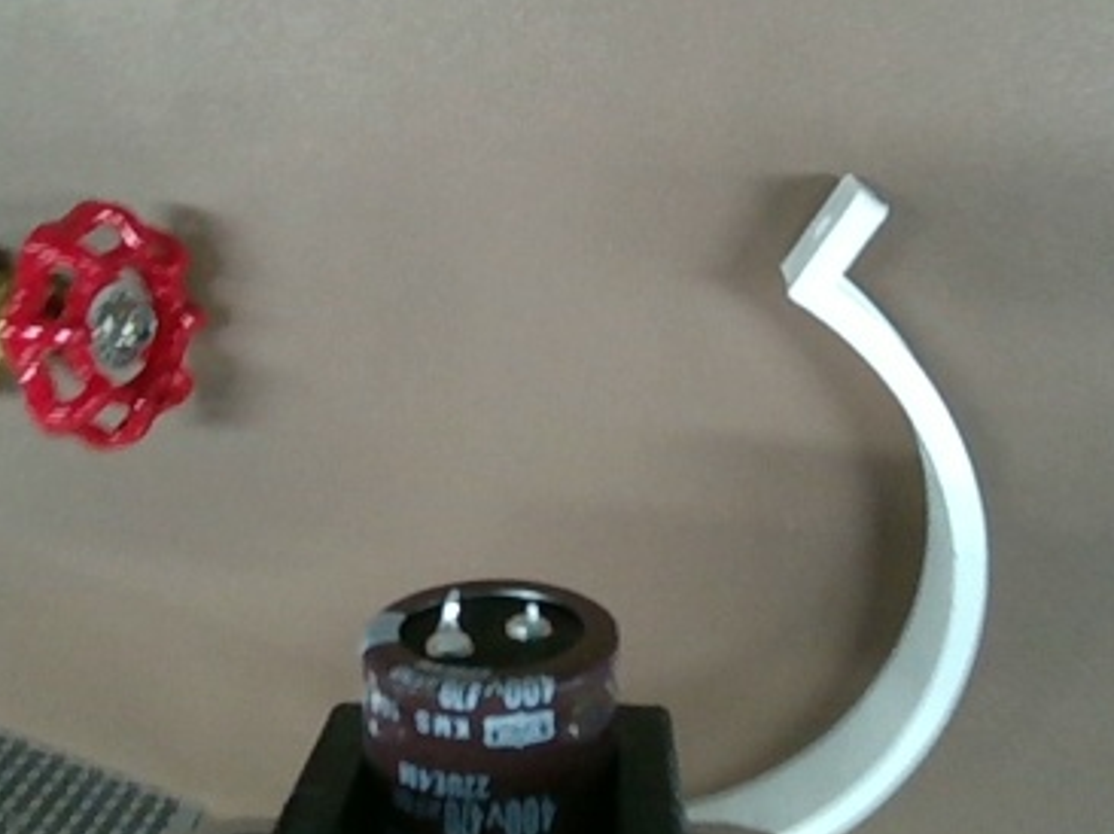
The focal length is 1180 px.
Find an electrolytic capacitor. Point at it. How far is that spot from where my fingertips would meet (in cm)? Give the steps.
Where the fingertips would meet: pixel (495, 815), depth ≈ 16.4 cm
Electrolytic capacitor: pixel (488, 798), depth ≈ 12.4 cm
Ahead = object depth - fingertip depth = 12.4 - 16.4 = -4.0 cm
Right of the fingertips ≈ 0.2 cm
Down from the fingertips ≈ -1.7 cm
Straight-line distance = √(ahead² + right² + down²) = √((-4.0)² + 0.2² + (-1.7)²) = 4.4 cm
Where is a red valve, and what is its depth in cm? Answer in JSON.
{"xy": [101, 324], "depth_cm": 23.8}
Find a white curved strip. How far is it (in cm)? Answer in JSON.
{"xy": [960, 540], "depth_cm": 25.2}
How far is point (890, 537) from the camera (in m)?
0.28
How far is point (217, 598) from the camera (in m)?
0.29
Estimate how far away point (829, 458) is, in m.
0.27
